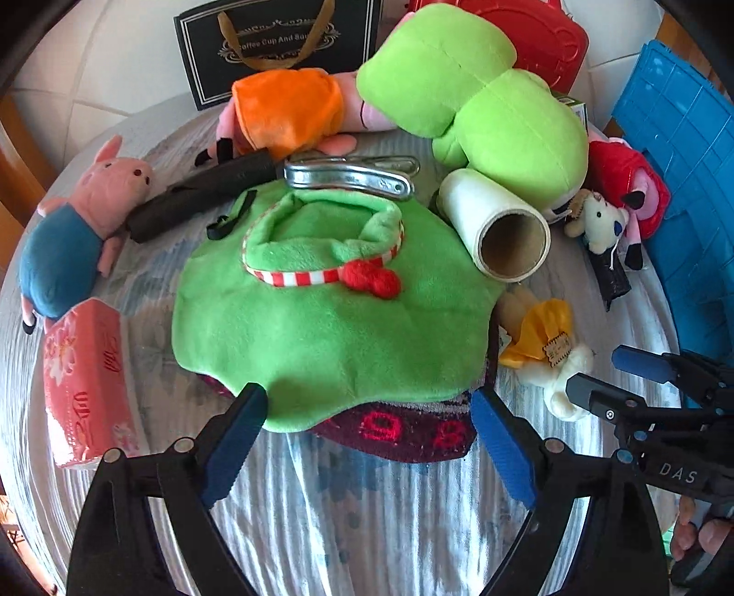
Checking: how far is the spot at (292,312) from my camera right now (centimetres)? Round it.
About 12 cm

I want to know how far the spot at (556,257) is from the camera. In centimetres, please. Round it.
About 22 cm

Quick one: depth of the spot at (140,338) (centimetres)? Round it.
About 17 cm

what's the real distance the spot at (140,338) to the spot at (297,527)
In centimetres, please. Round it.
About 18 cm

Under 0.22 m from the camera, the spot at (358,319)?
Yes

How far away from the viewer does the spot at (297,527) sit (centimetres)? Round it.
About 13 cm

